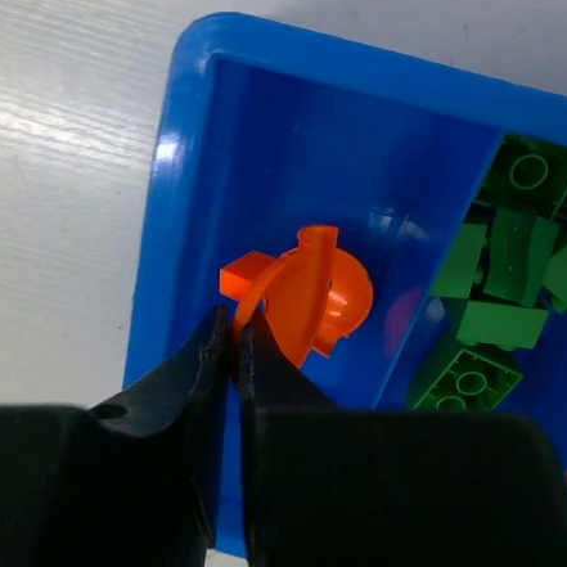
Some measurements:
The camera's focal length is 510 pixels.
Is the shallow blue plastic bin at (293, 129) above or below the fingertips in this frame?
Above
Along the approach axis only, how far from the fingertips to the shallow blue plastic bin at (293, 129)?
9.3 cm
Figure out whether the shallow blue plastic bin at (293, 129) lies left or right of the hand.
Right
